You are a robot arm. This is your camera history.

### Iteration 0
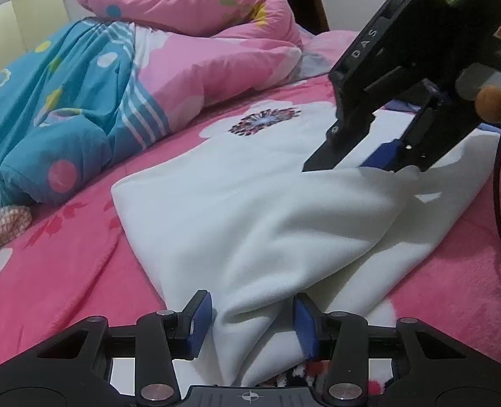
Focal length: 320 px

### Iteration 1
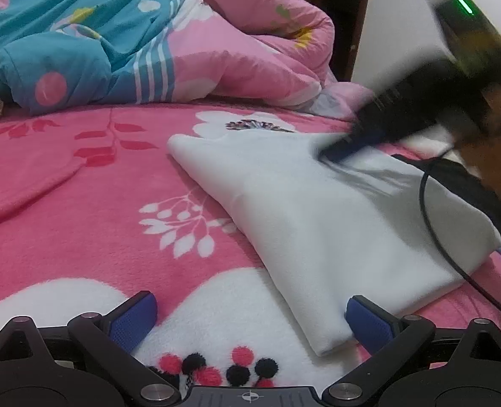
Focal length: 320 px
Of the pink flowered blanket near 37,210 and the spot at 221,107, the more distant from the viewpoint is the spot at 221,107.
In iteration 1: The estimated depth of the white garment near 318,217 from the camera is 0.178 m.
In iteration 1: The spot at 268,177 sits 0.202 m from the camera.
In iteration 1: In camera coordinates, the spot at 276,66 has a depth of 0.666 m.
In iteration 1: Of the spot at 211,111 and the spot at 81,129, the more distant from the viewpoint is the spot at 211,111.
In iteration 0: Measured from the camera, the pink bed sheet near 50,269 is 0.305 m away.
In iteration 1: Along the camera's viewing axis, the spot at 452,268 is 0.182 m out.
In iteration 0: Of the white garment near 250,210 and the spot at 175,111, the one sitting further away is the spot at 175,111.
